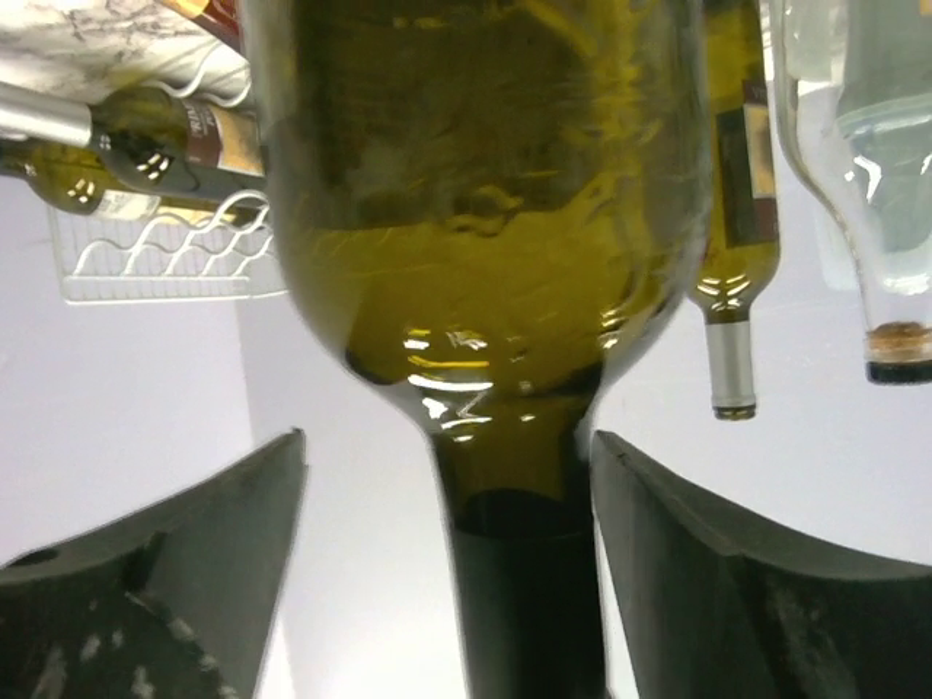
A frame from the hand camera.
**Question:** I want to know how far the amber wine bottle at (x=743, y=255) is from the camera.
**Answer:** The amber wine bottle at (x=743, y=255) sits about 14.7 in away.

**Question:** Camera view: the amber wine bottle at (x=743, y=255) left or right of the gripper?
**Answer:** Should be right.

